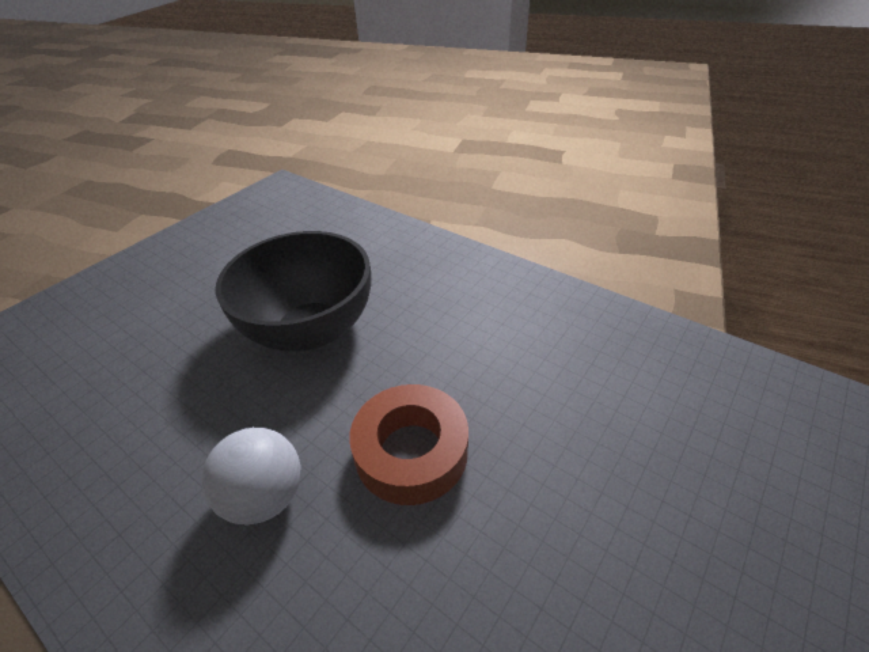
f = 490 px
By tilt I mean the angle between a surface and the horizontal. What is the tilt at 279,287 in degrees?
50°.
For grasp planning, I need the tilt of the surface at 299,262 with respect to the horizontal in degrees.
67°.
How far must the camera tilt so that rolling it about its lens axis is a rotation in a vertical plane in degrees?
44°.
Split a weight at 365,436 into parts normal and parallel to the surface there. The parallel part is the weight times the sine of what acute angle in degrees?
0°.
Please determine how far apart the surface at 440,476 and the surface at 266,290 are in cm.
18.2 cm.
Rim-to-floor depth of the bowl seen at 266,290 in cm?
4.2 cm.
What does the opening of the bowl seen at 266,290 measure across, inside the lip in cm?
8.6 cm.
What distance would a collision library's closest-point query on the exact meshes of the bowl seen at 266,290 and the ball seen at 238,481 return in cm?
5.5 cm.
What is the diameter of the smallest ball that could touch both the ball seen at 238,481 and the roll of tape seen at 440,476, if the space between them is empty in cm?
2.4 cm.
